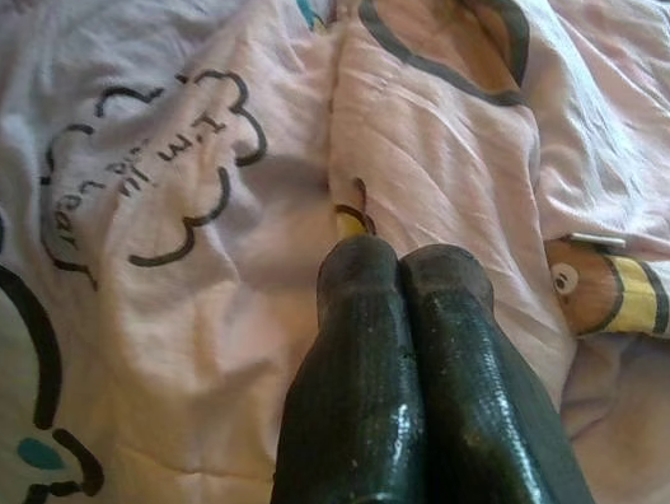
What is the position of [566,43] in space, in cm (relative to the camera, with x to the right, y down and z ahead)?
(12.1, -10.9, 25.7)

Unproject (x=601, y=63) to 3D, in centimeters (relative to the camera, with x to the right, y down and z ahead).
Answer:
(16.7, -11.8, 30.5)

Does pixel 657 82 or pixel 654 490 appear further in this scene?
pixel 657 82

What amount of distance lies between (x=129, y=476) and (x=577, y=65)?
0.956ft

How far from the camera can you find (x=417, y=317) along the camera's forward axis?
0.071 metres

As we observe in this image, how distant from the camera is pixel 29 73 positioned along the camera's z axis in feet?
0.891

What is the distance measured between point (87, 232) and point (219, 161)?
0.244 ft

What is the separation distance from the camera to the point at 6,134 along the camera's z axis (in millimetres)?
265

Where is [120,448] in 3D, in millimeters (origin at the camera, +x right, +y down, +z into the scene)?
(-95, 87, 231)

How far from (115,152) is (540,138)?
0.706 ft

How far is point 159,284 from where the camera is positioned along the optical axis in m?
0.229

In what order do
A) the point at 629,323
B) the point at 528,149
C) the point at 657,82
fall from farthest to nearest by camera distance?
the point at 657,82 → the point at 528,149 → the point at 629,323

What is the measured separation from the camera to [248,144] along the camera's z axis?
0.830 feet

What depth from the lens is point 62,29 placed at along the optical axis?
0.282 meters

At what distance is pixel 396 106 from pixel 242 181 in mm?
82

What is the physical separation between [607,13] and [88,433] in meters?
0.407

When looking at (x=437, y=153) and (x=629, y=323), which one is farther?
(x=437, y=153)

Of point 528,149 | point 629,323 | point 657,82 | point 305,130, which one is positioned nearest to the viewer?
point 629,323

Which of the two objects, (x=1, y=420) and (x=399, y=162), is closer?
(x=399, y=162)

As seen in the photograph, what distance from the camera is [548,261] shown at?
203 mm

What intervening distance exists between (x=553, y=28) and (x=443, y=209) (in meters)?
0.127

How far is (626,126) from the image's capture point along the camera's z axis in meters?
0.278

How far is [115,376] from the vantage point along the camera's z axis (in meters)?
0.226
